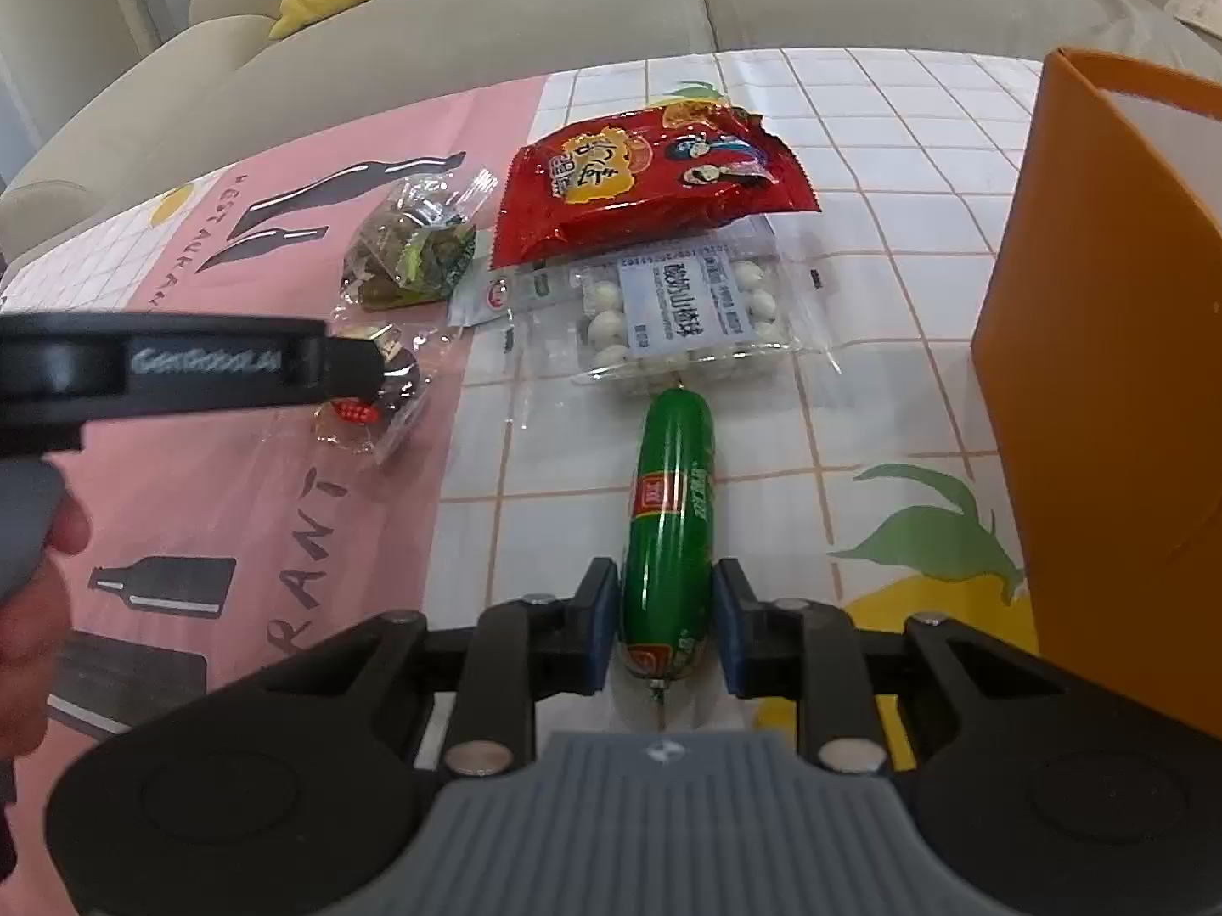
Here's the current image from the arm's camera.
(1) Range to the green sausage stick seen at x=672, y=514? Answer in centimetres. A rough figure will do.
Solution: ~14 centimetres
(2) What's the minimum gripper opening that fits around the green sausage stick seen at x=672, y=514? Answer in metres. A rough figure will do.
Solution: ~0.02 metres
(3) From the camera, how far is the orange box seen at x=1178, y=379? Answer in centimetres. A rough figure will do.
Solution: ~9 centimetres
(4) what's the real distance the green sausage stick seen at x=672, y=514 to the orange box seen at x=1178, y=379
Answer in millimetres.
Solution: ~110 millimetres
